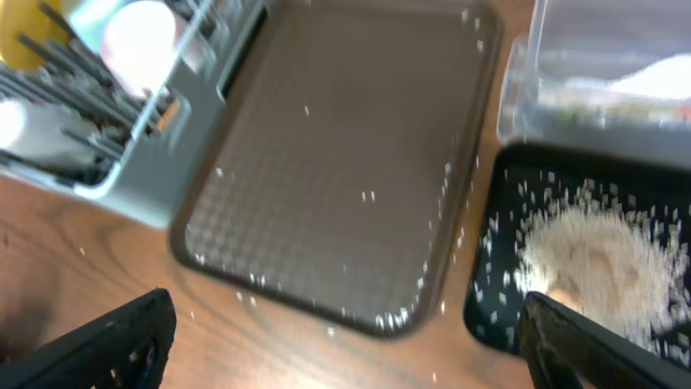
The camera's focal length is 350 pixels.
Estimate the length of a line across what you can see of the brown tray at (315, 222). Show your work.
Real span ≈ 30.7 cm
Edge pixels: (228, 95), (467, 185)
Span in pixels = √((467 − 228)² + (185 − 95)²) = 255 px
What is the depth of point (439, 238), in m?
0.34
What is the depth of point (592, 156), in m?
0.31
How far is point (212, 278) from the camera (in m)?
0.38
